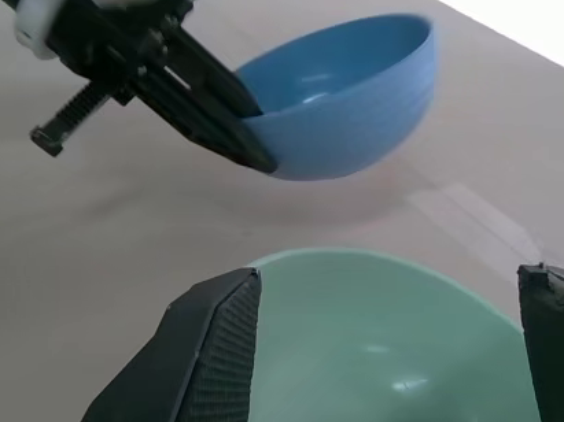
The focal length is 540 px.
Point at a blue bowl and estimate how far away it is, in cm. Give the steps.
Position in the image: (341, 113)
Edges: (250, 127), (436, 72)
Size in pixels = sqrt((436 - 250)**2 + (127 - 72)**2) = 194 px
True size ~ 9.6 cm
Depth = focal length * true size / size in pixels = 540 * 9.6 / 194 = 26.7 cm
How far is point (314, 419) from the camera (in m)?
0.221
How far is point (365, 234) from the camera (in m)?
0.332
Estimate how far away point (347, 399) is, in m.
0.231
